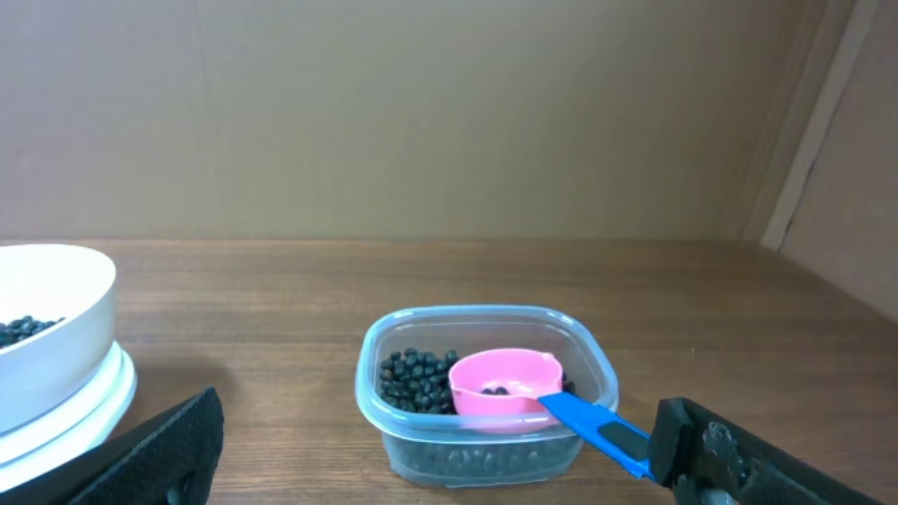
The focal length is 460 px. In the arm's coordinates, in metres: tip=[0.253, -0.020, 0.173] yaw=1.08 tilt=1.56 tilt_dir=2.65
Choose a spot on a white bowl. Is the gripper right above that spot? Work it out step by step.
White bowl: pixel (58, 278)
Where the gripper would land: below the image
Offset right in the image ≈ -0.297 m
Offset up in the image ≈ 0.234 m
Image right, in the arm's axes = (cos(yaw), sin(yaw)) = (cos(1.08), sin(1.08)) = (0.471, 0.882)
Image up, in the arm's axes = (-sin(yaw), cos(yaw)) = (-0.882, 0.471)
Move = offset right × image right + offset up × image up = -0.297 × (0.471, 0.882) + 0.234 × (-0.882, 0.471) = (-0.346, -0.152) m
Target = tip + move = (0.253, -0.020) + (-0.346, -0.152) = (-0.093, -0.172) m
Distance to move = √((-0.346)² + (-0.152)²) = 0.378 m
Lined up (within 0.02 m)? 0.378 ≥ 0.02, so no
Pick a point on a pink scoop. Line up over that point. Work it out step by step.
Pink scoop: pixel (525, 371)
Where the gripper would land: below the image
Offset right in the image ≈ 0.062 m
Offset up in the image ≈ 0.186 m
Image right, in the arm's axes = (cos(yaw), sin(yaw)) = (cos(1.08), sin(1.08)) = (0.471, 0.882)
Image up, in the arm's axes = (-sin(yaw), cos(yaw)) = (-0.882, 0.471)
Move = offset right × image right + offset up × image up = 0.062 × (0.471, 0.882) + 0.186 × (-0.882, 0.471) = (-0.135, 0.142) m
Target = tip + move = (0.253, -0.020) + (-0.135, 0.142) = (0.118, 0.122) m
Distance to move = √((-0.135)² + 0.142²) = 0.196 m
Lined up before the move (within 0.02 m)? 0.196 ≥ 0.02, so no
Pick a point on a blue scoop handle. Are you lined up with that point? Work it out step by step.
Blue scoop handle: pixel (619, 439)
Where the gripper would land: below the image
Offset right in the image ≈ 0.086 m
Offset up in the image ≈ 0.083 m
Image right, in the arm's axes = (cos(yaw), sin(yaw)) = (cos(1.08), sin(1.08)) = (0.471, 0.882)
Image up, in the arm's axes = (-sin(yaw), cos(yaw)) = (-0.882, 0.471)
Move = offset right × image right + offset up × image up = 0.086 × (0.471, 0.882) + 0.083 × (-0.882, 0.471) = (-0.033, 0.115) m
Target = tip + move = (0.253, -0.020) + (-0.033, 0.115) = (0.220, 0.095) m
Distance to move = √((-0.033)² + 0.115²) = 0.120 m
Lined up (within 0.02 m)? 0.120 ≥ 0.02, so no
